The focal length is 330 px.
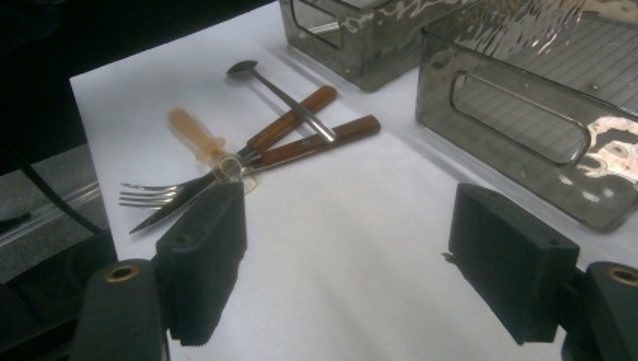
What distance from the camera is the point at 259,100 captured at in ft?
1.052

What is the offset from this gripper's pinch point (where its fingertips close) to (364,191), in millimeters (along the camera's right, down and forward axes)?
(24, 1, 119)

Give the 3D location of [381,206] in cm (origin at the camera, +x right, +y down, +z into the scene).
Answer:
(4.2, 1.8, 22.1)

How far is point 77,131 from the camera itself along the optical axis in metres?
1.065

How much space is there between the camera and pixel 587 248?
0.184 metres

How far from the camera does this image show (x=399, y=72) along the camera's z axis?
310 millimetres

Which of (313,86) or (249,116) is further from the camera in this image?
(313,86)

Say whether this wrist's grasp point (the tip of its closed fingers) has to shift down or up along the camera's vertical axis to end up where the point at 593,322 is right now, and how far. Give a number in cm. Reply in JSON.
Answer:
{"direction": "down", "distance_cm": 1.9}

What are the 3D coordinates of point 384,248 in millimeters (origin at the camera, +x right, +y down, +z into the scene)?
(40, 42, 201)

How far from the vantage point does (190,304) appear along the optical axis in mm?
68

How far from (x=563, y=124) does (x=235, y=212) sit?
0.830 feet

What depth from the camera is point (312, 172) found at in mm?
250

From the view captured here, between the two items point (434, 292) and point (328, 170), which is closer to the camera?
point (434, 292)

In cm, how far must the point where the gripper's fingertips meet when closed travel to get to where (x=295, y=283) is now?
10.0

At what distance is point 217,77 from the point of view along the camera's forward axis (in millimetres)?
357

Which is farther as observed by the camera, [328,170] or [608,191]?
[328,170]

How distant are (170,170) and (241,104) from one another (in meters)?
0.095

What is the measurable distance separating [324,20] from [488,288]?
29.2 centimetres

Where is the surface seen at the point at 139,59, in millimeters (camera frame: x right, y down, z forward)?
(-224, -152, 406)

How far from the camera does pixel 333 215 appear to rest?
0.221 metres

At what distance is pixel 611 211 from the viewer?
0.176 meters

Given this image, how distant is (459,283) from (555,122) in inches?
5.92

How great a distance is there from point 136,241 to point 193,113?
0.141m

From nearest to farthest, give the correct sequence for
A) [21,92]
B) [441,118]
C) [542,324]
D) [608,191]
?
[542,324] < [608,191] < [441,118] < [21,92]

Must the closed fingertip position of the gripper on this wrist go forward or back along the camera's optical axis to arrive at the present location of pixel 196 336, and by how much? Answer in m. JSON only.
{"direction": "back", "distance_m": 0.042}

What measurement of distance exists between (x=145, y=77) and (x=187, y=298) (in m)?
0.381

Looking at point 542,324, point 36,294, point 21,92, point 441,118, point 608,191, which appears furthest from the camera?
point 21,92
